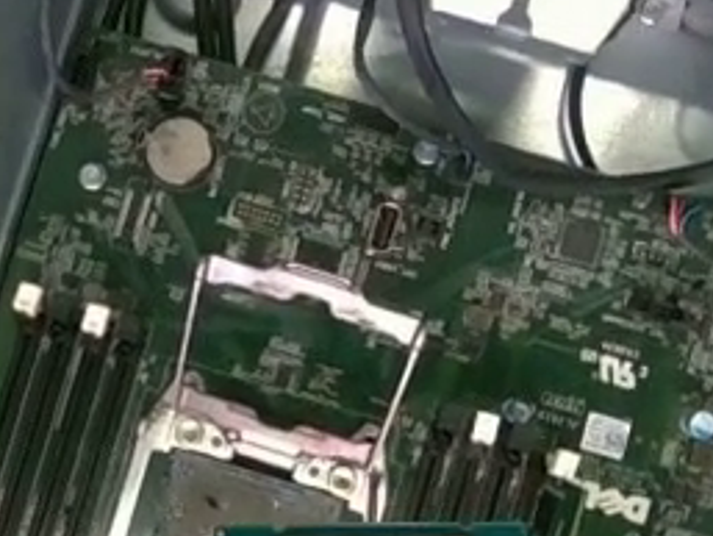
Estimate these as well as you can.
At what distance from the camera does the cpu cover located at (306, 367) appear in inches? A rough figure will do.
About 13 in.
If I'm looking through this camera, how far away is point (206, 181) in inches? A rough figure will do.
About 13 in.
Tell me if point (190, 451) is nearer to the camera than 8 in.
Nope.
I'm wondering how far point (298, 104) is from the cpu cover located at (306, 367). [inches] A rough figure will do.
About 3 in.
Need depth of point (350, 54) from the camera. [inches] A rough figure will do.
About 14 in.
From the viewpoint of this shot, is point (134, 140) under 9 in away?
Nope.
